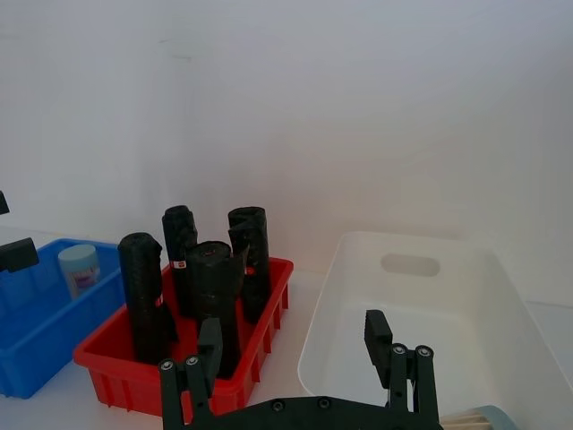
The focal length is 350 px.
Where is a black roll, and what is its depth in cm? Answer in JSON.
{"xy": [247, 221], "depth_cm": 42.5}
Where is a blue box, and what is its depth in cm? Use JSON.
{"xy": [45, 324], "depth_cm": 38.5}
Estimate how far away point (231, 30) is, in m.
0.509
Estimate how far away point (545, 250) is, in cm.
49.8
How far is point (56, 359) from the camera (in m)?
0.403
